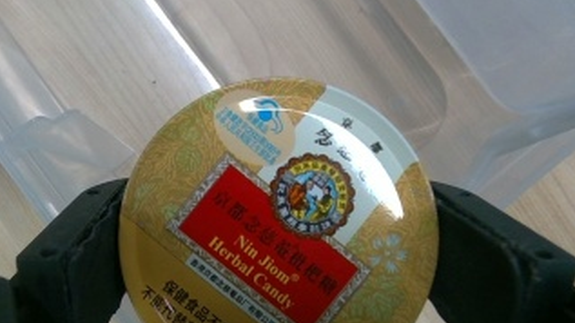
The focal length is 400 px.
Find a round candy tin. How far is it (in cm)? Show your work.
Pixel: (278, 222)
Edges: (120, 235), (436, 235)
Apparent span = 436 - 120 = 316 px
Real span ≈ 6.5 cm
Depth = focal length * real span / apparent span = 400 * 6.5 / 316 = 8.2 cm
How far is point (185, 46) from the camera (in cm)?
21.4
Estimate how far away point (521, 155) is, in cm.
22.0
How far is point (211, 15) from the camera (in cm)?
21.6
